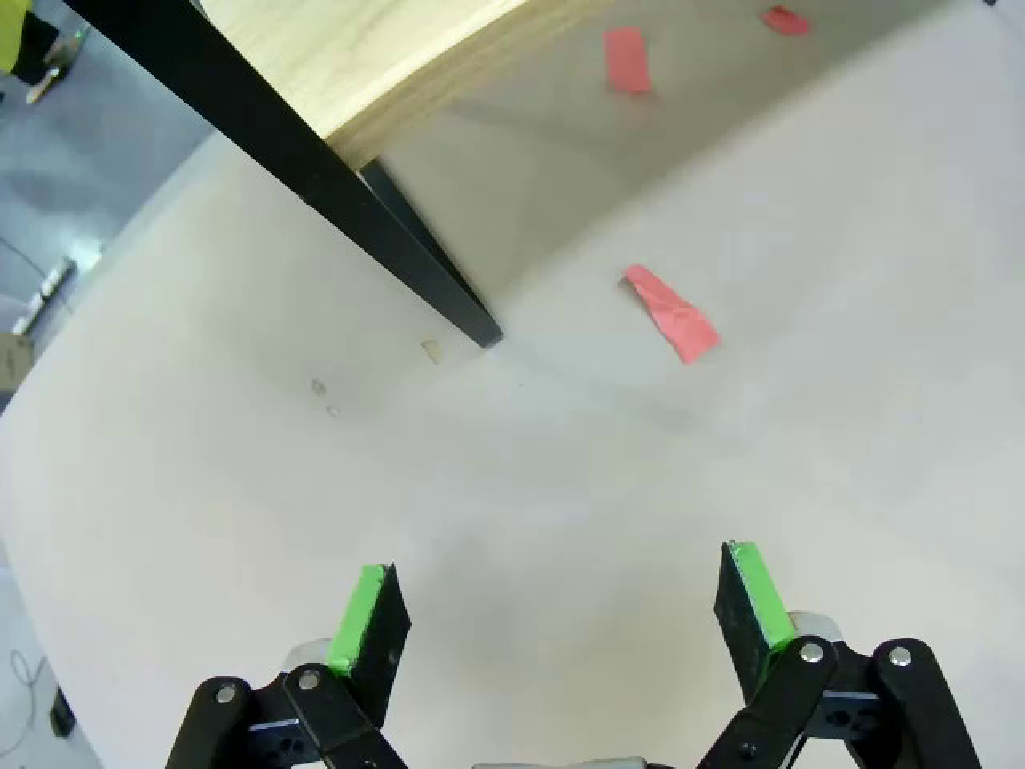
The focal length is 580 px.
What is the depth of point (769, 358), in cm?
23.1
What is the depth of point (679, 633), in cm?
22.3
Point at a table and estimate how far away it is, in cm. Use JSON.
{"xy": [479, 483], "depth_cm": 24.7}
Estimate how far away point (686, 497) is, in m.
0.23
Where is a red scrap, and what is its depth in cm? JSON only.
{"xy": [670, 310], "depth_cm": 24.1}
